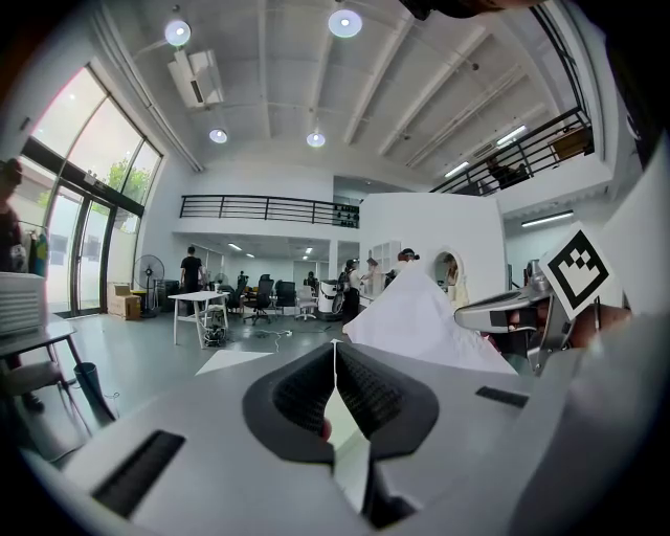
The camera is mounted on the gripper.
Question: Check which of pixel (315, 305) and pixel (384, 249) is farther from the camera. Use a full sentence.
Answer: Between pixel (315, 305) and pixel (384, 249), the one lying at greater depth is pixel (315, 305).

Question: Can you tell me whether pixel (367, 205) or pixel (349, 169) is closer to the camera? Use a full sentence.
Answer: Between pixel (367, 205) and pixel (349, 169), the lens is nearest to pixel (367, 205).

Question: How far away does pixel (193, 328) sit from the point where this was shot? Use a full sentence.
Answer: The range from the camera to pixel (193, 328) is 8.5 feet.

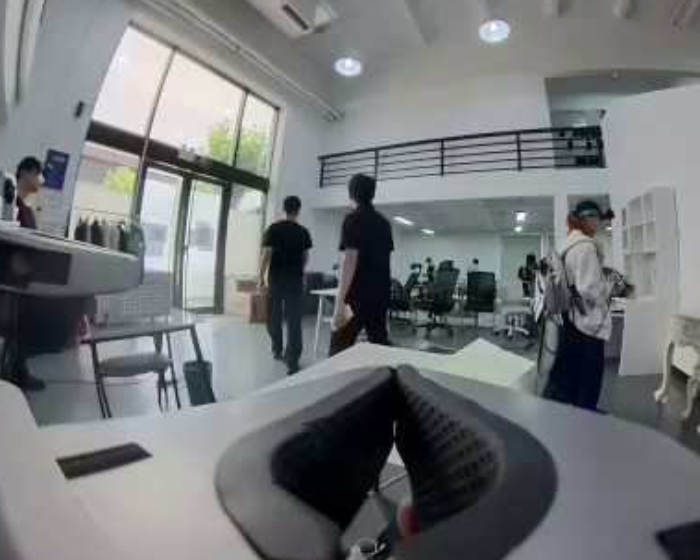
Question: Check which of pixel (547, 43) and pixel (627, 115) is farther from the camera. Use a full sentence.
Answer: Between pixel (547, 43) and pixel (627, 115), the one lying at greater depth is pixel (547, 43).

Question: Can you tell me whether pixel (549, 180) or pixel (361, 352) is closer to the camera? Use a full sentence.
Answer: Between pixel (549, 180) and pixel (361, 352), the lens is nearest to pixel (361, 352).

Question: How far away does pixel (453, 172) sit from the point where this was shot? Use a full sentence.
Answer: The range from the camera to pixel (453, 172) is 17.4 feet.

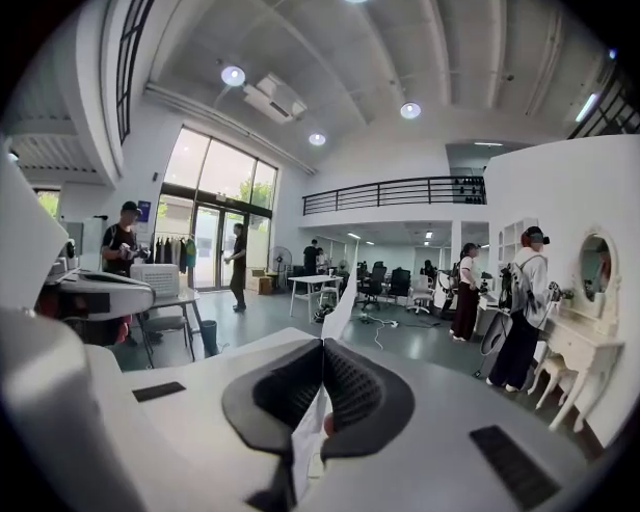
Question: Check which of pixel (250, 345) and pixel (402, 170) is farther from the camera. Use a full sentence.
Answer: Between pixel (250, 345) and pixel (402, 170), the one lying at greater depth is pixel (402, 170).

Question: Can you tell me whether pixel (223, 262) or pixel (429, 270) is closer to the camera? Use a full sentence.
Answer: Between pixel (223, 262) and pixel (429, 270), the lens is nearest to pixel (429, 270).

Question: How far away does pixel (424, 214) sit from the point where this was shot? Use a full sentence.
Answer: The range from the camera to pixel (424, 214) is 13.1 feet.

